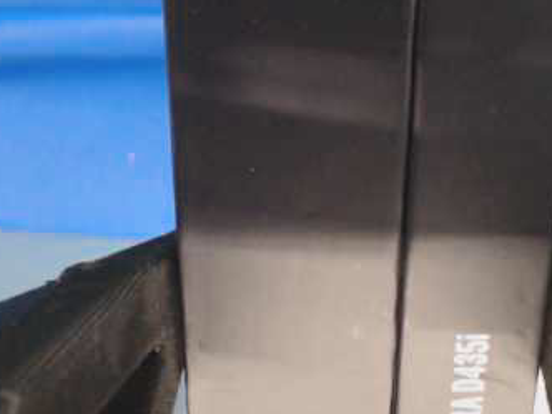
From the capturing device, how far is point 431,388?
0.493 feet

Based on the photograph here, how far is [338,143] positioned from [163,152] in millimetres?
281

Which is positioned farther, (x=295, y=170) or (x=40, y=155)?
(x=40, y=155)

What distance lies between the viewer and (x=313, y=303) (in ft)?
0.48

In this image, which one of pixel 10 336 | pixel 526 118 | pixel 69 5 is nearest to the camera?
pixel 10 336

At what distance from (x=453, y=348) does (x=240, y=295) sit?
3.0cm

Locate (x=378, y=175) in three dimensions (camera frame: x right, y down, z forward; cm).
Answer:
(1.3, -0.4, 13.6)

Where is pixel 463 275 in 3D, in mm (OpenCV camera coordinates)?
(25, 9, 142)

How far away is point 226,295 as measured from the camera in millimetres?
146

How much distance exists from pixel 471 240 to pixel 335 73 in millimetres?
29

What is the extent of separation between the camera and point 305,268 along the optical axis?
14.3cm

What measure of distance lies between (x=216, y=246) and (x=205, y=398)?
0.02 m

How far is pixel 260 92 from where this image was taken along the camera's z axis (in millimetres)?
130

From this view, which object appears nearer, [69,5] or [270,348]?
[270,348]

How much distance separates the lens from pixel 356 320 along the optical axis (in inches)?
5.74

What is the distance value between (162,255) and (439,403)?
4.5 cm

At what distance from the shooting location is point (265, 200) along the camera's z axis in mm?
139

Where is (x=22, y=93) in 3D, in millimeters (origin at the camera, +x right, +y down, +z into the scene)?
(-92, -41, 403)

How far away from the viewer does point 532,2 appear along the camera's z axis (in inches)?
4.80

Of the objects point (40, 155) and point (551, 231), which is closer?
point (551, 231)

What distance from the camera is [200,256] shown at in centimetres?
14.5

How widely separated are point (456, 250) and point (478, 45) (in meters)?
0.03

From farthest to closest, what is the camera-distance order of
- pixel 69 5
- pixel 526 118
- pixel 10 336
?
pixel 69 5 > pixel 526 118 > pixel 10 336
